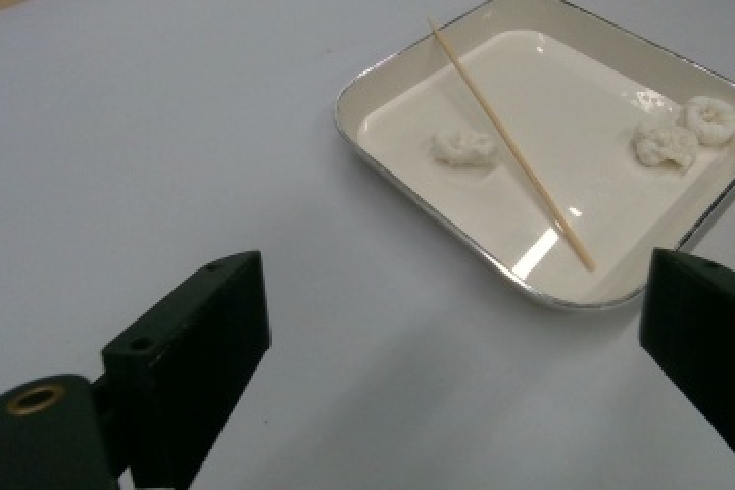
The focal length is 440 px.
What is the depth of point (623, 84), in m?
0.226
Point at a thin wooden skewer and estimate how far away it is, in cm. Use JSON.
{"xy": [566, 229], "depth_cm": 17.8}
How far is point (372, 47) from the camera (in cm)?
24.9
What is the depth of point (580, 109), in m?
0.217
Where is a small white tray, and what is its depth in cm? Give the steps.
Position in the image: (574, 78)
Opposite edges: (447, 36), (689, 237)
Size in the image = sqrt((689 - 447)^2 + (237 - 36)^2) = 315 px
Real size ≈ 15.0 cm
Depth = focal length * real size / size in the image = 440 * 15.0 / 315 = 21.0 cm
